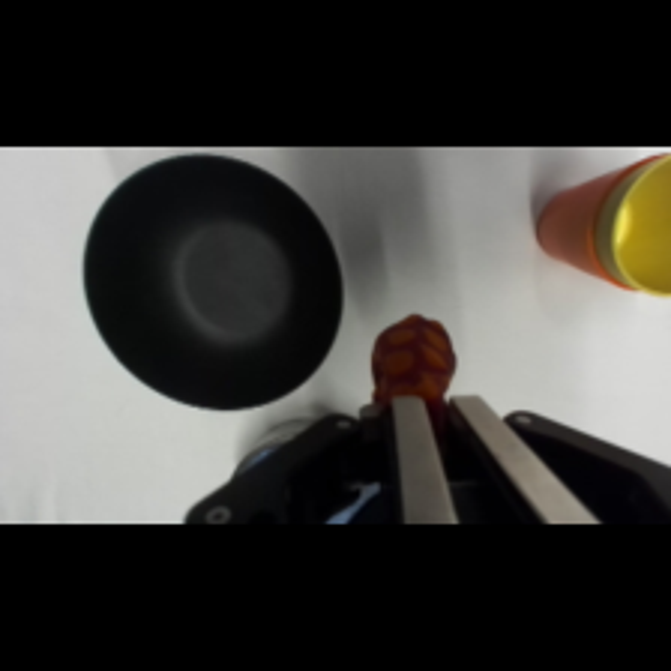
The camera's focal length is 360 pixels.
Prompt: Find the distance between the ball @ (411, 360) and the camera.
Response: It's roughly 0.135 metres from the lens.

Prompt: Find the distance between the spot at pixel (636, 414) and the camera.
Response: It's roughly 0.340 metres from the lens.

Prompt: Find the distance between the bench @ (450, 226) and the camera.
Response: It's roughly 0.295 metres from the lens.

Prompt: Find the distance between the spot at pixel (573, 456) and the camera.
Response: It's roughly 0.096 metres from the lens.

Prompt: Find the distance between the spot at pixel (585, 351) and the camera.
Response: It's roughly 0.323 metres from the lens.

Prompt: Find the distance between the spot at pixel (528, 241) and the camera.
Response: It's roughly 0.298 metres from the lens.

